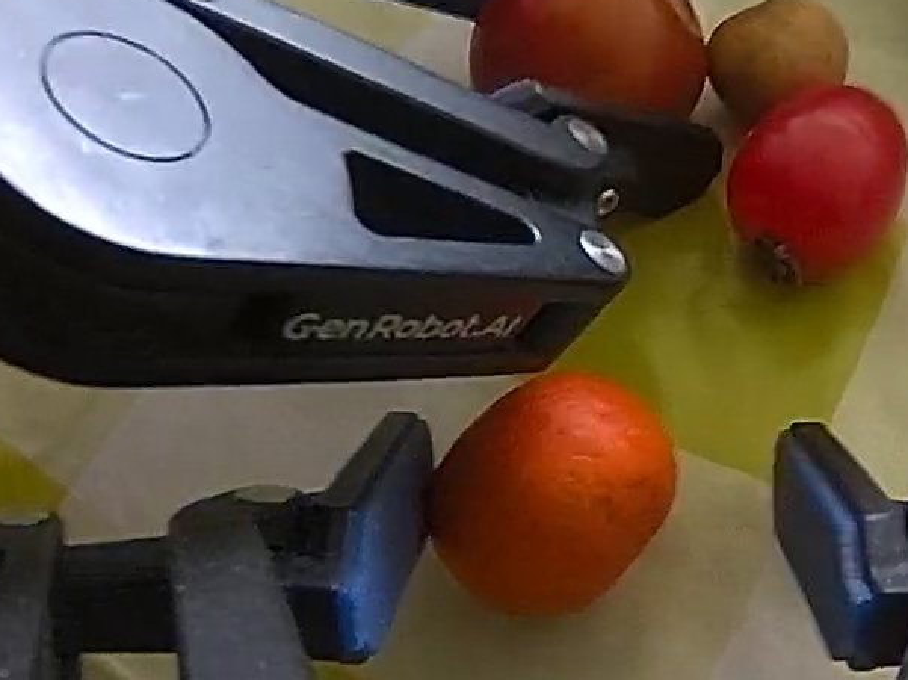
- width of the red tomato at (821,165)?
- Edge to edge, the red tomato at (821,165) spans 0.033 metres.
